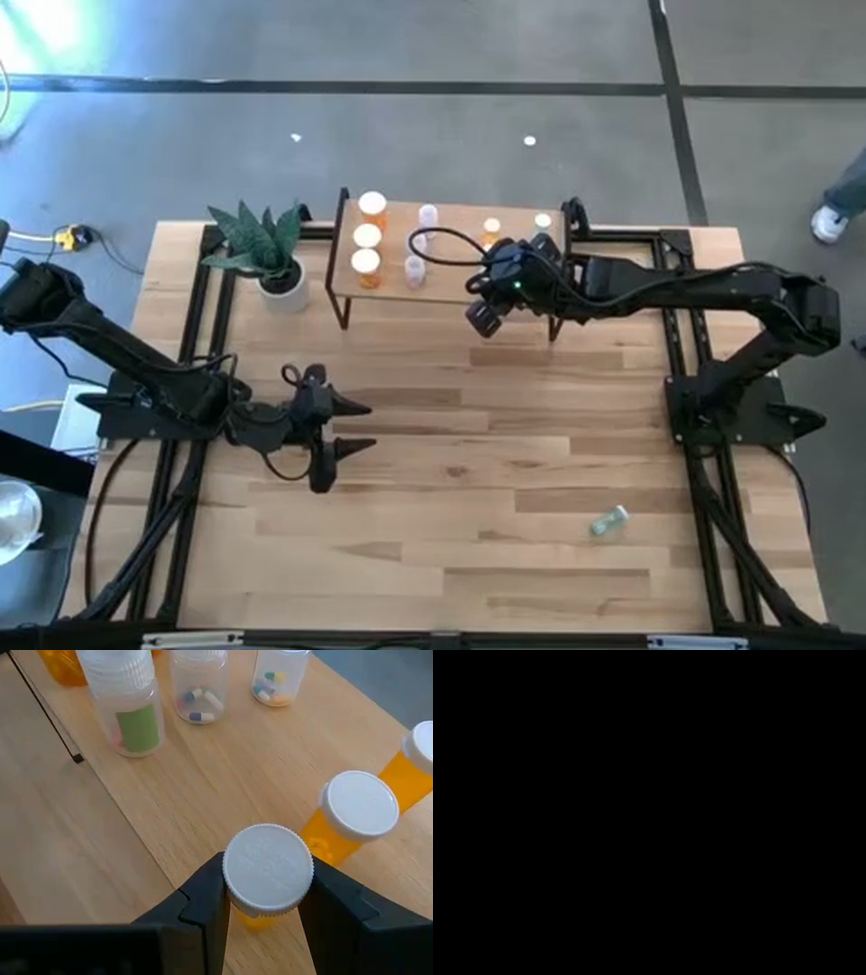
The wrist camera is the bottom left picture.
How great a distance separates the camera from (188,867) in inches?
5.80

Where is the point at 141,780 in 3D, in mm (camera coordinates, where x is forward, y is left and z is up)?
(171, 43, 18)

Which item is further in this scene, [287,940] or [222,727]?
[222,727]

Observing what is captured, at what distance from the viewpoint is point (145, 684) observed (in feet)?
0.463

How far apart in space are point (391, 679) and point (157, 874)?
213.1 centimetres

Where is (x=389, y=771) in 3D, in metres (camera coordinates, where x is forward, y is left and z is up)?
(0.132, -0.082, 0.019)

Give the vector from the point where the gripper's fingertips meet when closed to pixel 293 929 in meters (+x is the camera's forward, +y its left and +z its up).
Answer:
(0.027, -0.018, -0.036)

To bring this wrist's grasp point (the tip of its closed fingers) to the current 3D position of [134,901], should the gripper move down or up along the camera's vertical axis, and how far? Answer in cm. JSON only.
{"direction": "down", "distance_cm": 6.5}

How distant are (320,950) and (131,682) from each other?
133mm

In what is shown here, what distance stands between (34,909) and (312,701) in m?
0.294

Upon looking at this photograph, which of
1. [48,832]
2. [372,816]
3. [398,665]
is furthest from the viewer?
[398,665]

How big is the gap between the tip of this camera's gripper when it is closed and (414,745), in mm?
77

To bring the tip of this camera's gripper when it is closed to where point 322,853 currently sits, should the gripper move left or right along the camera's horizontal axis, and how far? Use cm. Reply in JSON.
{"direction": "right", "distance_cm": 2.3}

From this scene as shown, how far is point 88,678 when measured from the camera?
0.448ft

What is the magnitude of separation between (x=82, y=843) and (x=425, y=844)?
0.293 m

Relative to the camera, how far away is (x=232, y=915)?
0.136 meters

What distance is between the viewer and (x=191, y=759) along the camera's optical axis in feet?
0.587

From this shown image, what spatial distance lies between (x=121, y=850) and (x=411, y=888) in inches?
9.92

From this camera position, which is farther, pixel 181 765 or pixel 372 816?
pixel 181 765

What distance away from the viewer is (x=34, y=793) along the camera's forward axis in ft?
1.077

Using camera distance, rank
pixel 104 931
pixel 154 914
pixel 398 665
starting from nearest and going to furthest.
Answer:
pixel 104 931, pixel 154 914, pixel 398 665

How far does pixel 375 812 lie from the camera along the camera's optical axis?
0.093m

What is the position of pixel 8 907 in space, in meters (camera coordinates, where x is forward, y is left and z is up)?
(0.272, 0.185, -0.085)

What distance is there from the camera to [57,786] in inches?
13.15

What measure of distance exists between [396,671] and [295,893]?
233.6 cm

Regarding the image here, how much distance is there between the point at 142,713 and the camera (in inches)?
6.00

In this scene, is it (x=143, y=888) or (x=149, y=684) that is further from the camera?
(x=143, y=888)
